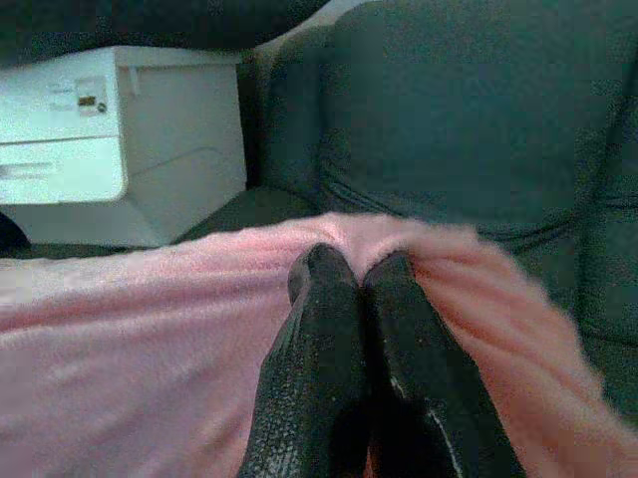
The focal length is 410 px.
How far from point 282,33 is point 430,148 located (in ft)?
1.17

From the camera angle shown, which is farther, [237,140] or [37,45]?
[237,140]

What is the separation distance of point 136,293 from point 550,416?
10.7cm

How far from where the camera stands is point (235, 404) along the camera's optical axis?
9.5 cm

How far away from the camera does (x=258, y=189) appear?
886 mm

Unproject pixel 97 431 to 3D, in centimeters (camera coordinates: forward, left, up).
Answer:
(9.7, 5.4, -4.8)

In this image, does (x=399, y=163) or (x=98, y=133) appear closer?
(x=98, y=133)

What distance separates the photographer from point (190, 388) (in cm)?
10.0

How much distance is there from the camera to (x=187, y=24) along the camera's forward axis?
1.919 feet

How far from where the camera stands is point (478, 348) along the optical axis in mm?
98

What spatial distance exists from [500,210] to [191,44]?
58.9 centimetres

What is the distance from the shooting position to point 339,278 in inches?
3.18

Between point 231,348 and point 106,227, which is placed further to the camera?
point 106,227

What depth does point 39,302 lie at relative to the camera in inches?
4.27

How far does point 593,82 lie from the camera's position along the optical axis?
0.63 meters

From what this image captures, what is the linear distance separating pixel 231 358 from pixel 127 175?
0.50 m

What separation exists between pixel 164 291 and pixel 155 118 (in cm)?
54.2

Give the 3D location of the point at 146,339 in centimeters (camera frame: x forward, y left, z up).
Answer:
(10.5, 4.6, -2.8)

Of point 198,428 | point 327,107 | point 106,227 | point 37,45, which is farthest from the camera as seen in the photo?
point 327,107

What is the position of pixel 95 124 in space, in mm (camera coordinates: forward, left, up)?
(500, 283, 138)

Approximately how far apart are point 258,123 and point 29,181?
0.49m

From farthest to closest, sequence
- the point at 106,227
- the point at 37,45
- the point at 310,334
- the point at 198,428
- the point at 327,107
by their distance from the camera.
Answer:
the point at 327,107 > the point at 106,227 > the point at 37,45 > the point at 198,428 > the point at 310,334

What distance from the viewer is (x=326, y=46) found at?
807mm
